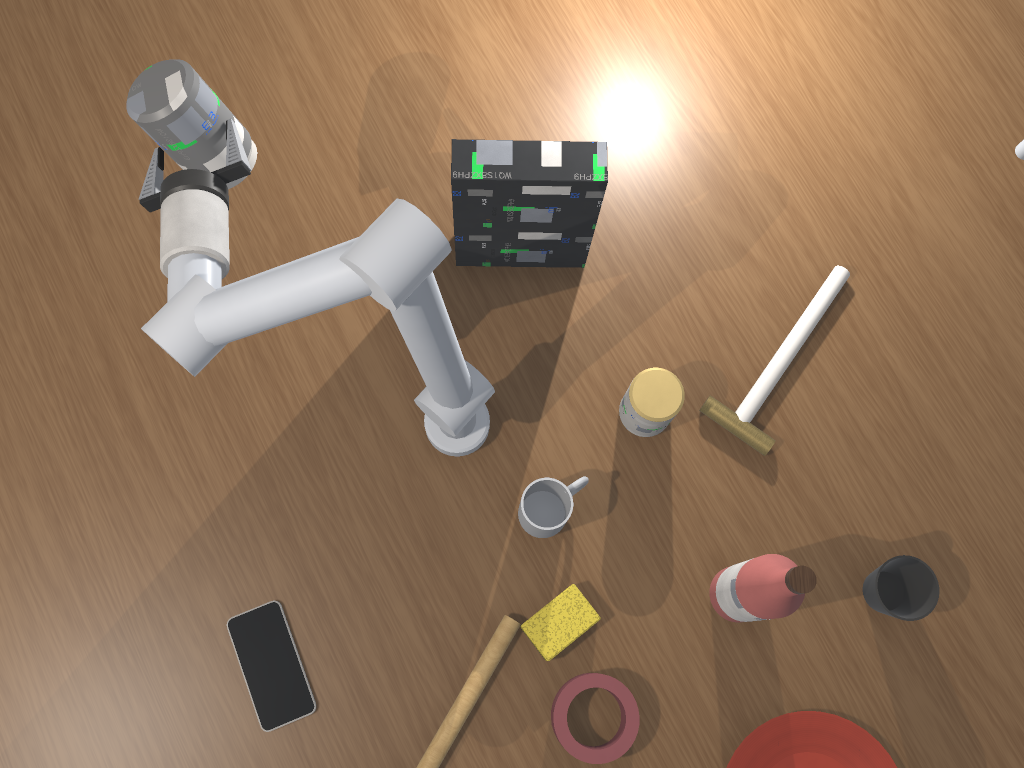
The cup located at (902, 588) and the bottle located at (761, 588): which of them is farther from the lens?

The cup.

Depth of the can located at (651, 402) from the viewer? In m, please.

1.38 meters.

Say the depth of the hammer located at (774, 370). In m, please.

1.48 meters.

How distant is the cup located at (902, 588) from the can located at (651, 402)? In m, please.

0.44 meters.

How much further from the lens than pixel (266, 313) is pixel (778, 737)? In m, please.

0.39 meters.

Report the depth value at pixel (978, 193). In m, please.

1.59 meters.

